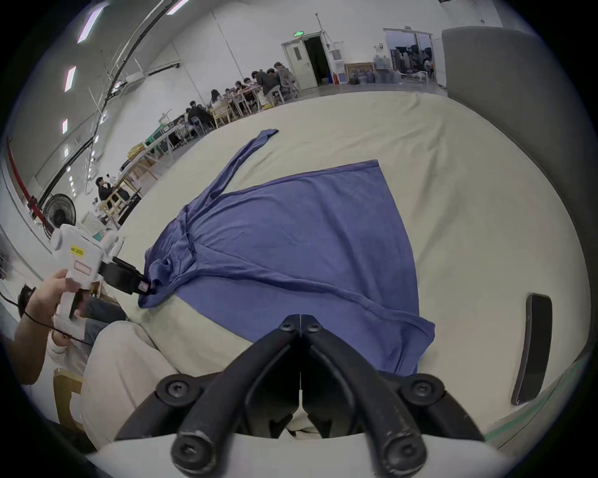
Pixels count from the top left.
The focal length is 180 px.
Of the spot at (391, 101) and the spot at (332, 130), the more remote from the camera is the spot at (391, 101).
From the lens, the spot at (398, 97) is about 24.9 inches away.
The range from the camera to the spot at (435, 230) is 7.9 inches.
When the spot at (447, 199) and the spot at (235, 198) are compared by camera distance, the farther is the spot at (235, 198).
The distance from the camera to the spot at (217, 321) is 8.7 inches.
